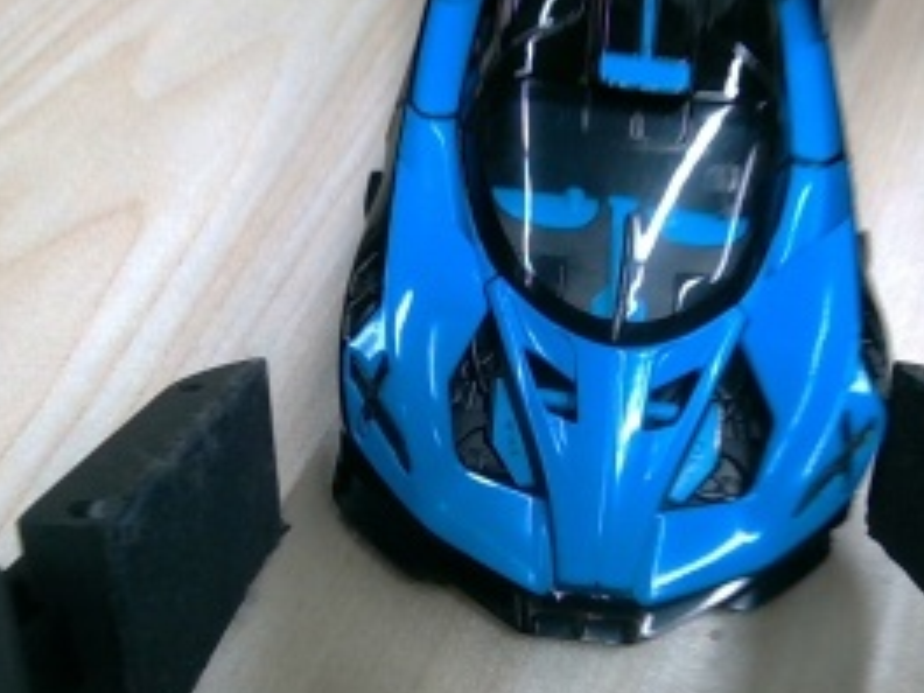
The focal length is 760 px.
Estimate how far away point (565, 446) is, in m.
0.09
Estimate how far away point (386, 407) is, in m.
0.09
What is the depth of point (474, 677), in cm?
9.7
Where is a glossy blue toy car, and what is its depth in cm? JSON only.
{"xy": [614, 372], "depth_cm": 9.1}
